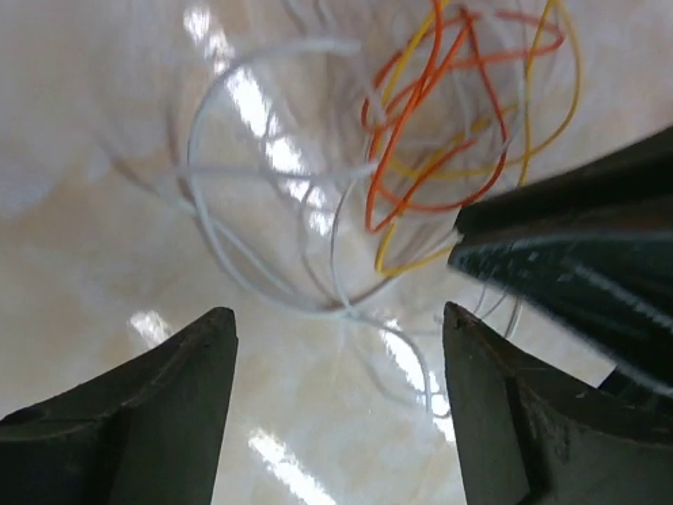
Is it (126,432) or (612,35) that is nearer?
(126,432)

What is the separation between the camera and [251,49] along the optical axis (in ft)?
0.55

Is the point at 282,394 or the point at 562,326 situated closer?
the point at 562,326

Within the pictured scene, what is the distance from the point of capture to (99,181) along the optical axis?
0.507 ft

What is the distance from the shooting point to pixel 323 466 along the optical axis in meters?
0.23

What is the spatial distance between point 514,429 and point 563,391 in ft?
0.03

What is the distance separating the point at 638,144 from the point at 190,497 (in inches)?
6.24

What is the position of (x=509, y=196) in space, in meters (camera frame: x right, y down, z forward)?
(0.058, -0.019, 0.177)

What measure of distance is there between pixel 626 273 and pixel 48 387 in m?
0.18

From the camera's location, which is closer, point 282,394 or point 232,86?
point 232,86

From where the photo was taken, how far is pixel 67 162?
0.15m

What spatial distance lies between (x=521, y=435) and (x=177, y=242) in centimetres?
12.3

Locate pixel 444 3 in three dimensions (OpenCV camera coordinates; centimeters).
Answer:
(3.9, -9.0, 19.2)

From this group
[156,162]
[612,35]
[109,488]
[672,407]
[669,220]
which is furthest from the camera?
[672,407]

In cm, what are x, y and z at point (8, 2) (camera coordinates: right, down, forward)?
(-8.4, -6.4, 13.3)

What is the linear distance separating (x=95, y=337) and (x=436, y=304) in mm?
138

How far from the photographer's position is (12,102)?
13.9cm

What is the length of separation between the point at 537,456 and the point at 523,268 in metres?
0.10

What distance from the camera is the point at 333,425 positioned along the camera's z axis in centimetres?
22.2

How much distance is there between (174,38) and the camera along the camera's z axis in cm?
15.5

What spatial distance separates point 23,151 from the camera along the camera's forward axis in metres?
0.14

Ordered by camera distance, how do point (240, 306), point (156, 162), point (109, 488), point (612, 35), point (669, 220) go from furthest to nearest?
point (612, 35)
point (240, 306)
point (156, 162)
point (669, 220)
point (109, 488)

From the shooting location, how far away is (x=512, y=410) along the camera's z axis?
0.288ft
